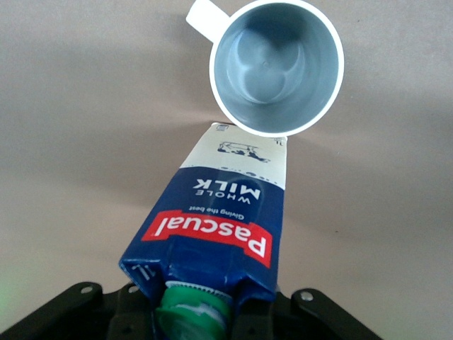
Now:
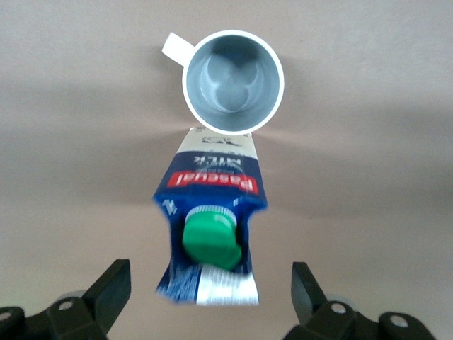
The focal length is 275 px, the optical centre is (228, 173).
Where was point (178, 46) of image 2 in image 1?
[208, 14]
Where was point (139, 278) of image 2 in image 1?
hidden
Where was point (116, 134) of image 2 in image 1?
[122, 117]
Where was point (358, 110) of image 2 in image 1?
[414, 114]
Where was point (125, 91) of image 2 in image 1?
[136, 66]
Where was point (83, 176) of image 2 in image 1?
[81, 162]
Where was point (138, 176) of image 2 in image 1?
[144, 168]
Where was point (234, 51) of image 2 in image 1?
[273, 27]
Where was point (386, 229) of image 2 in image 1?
[423, 252]
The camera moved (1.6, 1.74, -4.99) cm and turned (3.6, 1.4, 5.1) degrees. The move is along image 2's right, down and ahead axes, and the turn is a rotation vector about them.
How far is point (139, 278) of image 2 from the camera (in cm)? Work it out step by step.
Same point in image 1: hidden, so can't triangulate
Estimated depth ~ 40.9 cm
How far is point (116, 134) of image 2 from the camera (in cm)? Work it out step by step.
Same point in image 1: (122, 117)
Lens distortion: small
Without the rotation = (122, 117) rotated by (-3.6, -1.4, -5.1) degrees = (111, 144)
Disparity in y = 144 - 134 = 10 px
Pixels from centre = 144 - 173 = -29 px
Depth = (focal length * move down - pixels from centre * move ahead) / disparity = (275 * 1.74 - (-29) * (-4.99)) / 10 = (478.5 - 144.71) / 10 = 333.79 / 10 = 33.4 cm
